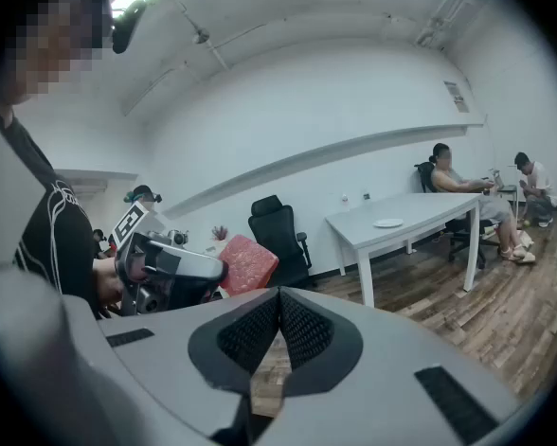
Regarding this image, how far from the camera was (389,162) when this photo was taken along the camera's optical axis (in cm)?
134.5

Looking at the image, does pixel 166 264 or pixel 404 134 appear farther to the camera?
pixel 404 134

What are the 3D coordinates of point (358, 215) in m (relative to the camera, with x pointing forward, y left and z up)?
(1.110, -0.674, 0.063)

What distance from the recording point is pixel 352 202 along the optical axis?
4.891ft

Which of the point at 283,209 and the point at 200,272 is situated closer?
the point at 200,272

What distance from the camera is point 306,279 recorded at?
3.852ft

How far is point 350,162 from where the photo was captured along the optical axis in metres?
1.423

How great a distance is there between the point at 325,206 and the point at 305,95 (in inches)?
50.51

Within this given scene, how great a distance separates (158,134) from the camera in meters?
1.578

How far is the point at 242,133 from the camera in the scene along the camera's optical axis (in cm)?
141.3

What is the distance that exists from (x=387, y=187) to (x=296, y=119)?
50.59 inches

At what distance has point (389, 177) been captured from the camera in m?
1.375

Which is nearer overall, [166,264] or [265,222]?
[166,264]

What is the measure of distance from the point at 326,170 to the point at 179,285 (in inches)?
63.79

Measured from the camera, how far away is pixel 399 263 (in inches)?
52.87

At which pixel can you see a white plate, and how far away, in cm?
(387, 223), 68.4 cm

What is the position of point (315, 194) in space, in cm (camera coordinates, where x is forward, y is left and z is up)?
(154.0, -41.5, 31.6)

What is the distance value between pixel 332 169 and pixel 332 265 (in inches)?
44.81

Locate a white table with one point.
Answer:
(423, 208)
